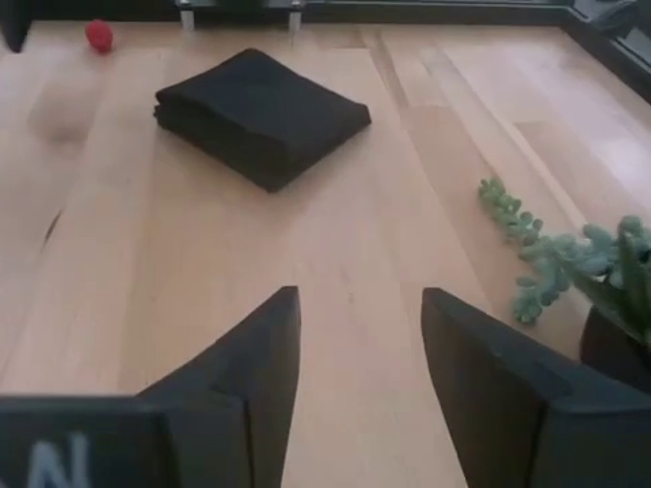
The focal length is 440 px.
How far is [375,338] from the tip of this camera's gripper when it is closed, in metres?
0.11

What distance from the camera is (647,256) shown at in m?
0.16

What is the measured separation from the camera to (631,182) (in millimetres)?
321

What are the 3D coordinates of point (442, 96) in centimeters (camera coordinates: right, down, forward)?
(10.0, -12.6, 37.7)

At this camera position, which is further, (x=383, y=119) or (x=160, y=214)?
(x=383, y=119)

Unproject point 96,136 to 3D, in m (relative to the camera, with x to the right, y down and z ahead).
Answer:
(-0.161, -0.076, 0.303)

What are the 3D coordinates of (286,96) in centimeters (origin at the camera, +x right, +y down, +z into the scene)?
(-2.8, -10.6, 31.4)

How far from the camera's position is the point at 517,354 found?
0.07 meters

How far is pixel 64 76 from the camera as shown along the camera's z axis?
0.35 m

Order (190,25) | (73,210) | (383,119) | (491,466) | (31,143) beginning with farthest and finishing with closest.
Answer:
(190,25) > (383,119) > (31,143) > (73,210) > (491,466)

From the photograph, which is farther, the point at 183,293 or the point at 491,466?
the point at 183,293

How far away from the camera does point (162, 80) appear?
1.180 feet

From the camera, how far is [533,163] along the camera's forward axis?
0.33 metres

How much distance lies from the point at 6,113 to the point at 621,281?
39.0 centimetres

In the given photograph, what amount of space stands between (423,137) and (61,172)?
0.833 ft

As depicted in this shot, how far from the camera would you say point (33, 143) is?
293 mm

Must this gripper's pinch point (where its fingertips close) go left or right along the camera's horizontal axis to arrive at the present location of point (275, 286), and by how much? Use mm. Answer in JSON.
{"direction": "left", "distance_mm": 34}

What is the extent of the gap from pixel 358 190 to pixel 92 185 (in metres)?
0.17

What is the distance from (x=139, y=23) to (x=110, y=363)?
368 millimetres

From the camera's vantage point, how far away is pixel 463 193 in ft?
0.97

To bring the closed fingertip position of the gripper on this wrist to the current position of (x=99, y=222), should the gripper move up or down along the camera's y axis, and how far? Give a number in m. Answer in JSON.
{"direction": "up", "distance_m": 0.030}

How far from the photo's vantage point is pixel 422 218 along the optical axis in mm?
276

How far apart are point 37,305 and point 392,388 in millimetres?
176

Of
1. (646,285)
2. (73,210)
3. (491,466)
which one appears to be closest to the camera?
(491,466)

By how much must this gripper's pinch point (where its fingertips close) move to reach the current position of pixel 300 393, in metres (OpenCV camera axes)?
(-0.018, 0.048, 0.085)

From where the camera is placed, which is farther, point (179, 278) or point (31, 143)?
point (31, 143)

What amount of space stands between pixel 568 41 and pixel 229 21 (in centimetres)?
36.1
